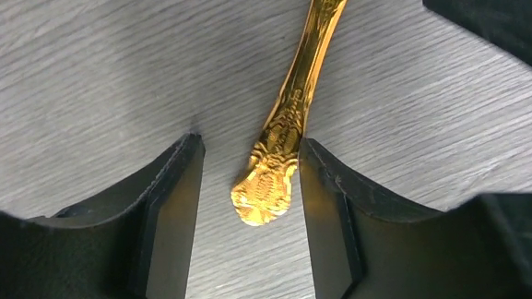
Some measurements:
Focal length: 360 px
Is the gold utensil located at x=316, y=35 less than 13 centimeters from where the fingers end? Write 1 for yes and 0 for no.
1
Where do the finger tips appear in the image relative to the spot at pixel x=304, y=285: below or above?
above
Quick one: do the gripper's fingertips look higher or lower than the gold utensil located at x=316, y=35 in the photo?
lower
